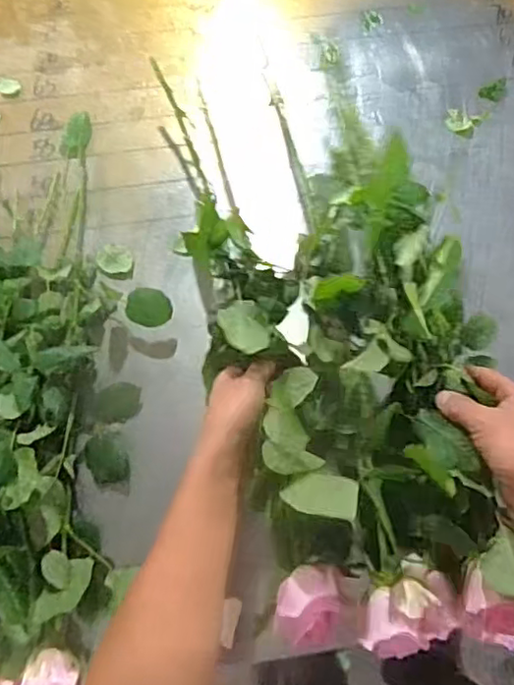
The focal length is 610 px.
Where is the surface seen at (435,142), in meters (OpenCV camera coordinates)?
(0.219, -0.245, 0.716)

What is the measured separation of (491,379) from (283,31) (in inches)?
21.56

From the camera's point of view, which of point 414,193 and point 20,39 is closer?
point 414,193

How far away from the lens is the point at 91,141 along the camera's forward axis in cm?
73.7

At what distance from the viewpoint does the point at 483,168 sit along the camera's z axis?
2.279ft

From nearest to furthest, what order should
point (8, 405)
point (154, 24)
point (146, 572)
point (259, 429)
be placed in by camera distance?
point (146, 572), point (259, 429), point (8, 405), point (154, 24)

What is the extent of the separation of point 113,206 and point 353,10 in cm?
42.1

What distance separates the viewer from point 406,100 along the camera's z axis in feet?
2.421

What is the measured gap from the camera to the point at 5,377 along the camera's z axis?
1.982 feet

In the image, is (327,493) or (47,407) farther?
(47,407)

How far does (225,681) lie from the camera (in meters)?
1.272

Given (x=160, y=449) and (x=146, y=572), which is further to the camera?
(x=160, y=449)

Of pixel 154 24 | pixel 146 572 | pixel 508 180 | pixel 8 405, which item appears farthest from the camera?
pixel 154 24

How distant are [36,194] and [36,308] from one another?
0.505ft

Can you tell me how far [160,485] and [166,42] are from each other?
566 mm

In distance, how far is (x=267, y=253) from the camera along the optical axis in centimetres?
70.4

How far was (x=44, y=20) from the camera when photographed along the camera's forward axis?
2.693ft

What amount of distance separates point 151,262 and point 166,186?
10.0 centimetres

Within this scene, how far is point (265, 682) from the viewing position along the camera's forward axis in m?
1.227

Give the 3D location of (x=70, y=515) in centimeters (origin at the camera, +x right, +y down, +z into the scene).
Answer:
(-16.5, 15.3, 58.6)

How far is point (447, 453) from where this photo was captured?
487mm

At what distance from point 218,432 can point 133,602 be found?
13.7 centimetres

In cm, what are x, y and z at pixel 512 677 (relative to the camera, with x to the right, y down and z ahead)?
(49.4, 64.1, 119.7)
